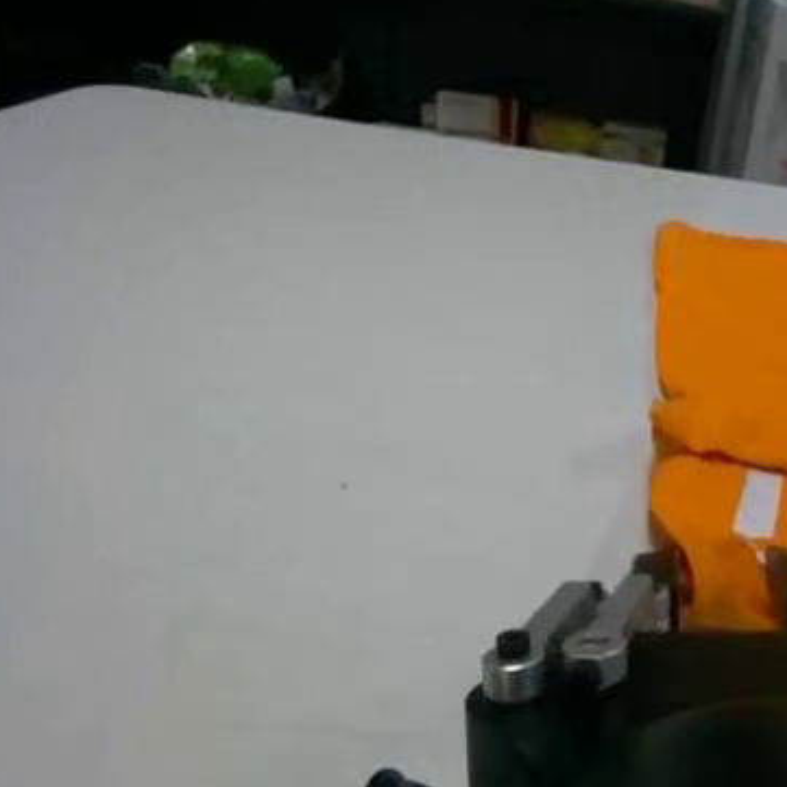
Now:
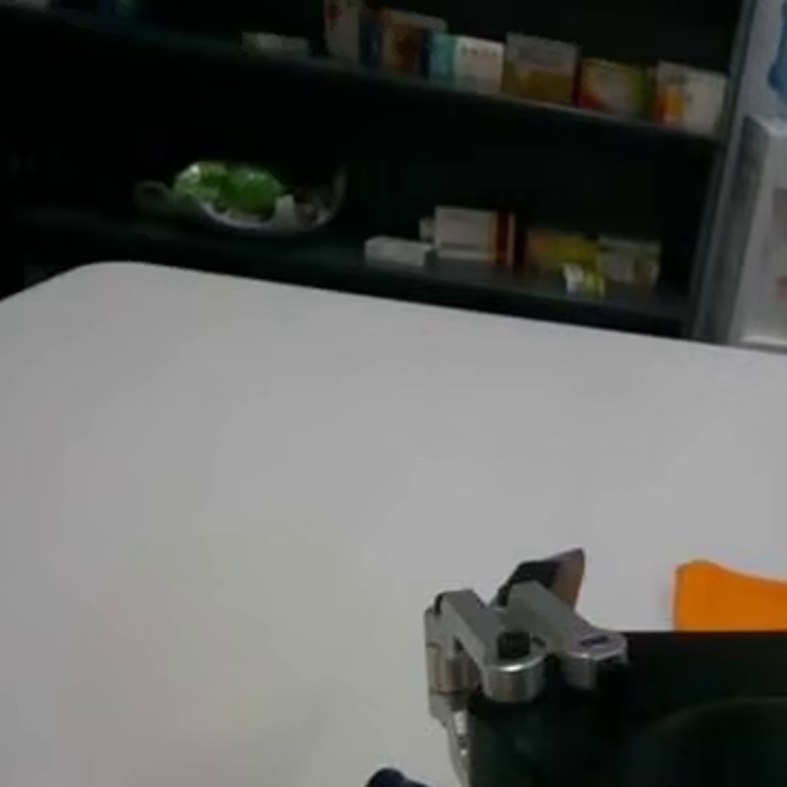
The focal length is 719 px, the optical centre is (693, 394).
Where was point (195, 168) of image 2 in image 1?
[190, 48]
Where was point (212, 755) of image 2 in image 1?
[230, 434]
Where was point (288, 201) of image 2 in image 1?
[286, 83]
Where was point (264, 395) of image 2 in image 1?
[266, 195]
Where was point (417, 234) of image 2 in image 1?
[419, 119]
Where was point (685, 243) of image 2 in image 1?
[691, 129]
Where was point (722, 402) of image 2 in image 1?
[711, 219]
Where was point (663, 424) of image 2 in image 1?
[652, 231]
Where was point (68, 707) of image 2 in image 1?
[103, 396]
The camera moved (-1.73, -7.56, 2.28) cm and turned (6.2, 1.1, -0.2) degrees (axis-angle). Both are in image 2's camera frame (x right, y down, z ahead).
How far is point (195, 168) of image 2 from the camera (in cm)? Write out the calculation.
Match in image 1: (190, 48)
Lens distortion: small
Without the rotation = (190, 48) rotated by (-6.2, -1.1, 0.2) degrees = (193, 134)
Shift in y = 134 - 168 = -34 px
Pixels from centre = 134 - 394 = -260 px
Depth = (focal length × move down - pixels from centre × move ahead) / shift = (719 × (-7.56) - (-260) × 2.28) / (-34) = (-5435.64 - (-592.8)) / (-34) = -4842.84 / (-34) = 142.4 cm
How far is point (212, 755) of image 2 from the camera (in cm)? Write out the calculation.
Match in image 1: (230, 434)
Lens distortion: small
Without the rotation = (230, 434) rotated by (-6.2, -1.1, 0.2) degrees = (204, 512)
Shift in y = 512 - 755 = -243 px
Pixels from centre = 512 - 394 = 118 px
Depth = (focal length × move down - pixels from centre × move ahead) / shift = (719 × (-7.56) - 118 × 2.28) / (-243) = (-5435.64 - 269.04) / (-243) = -5704.68 / (-243) = 23.5 cm
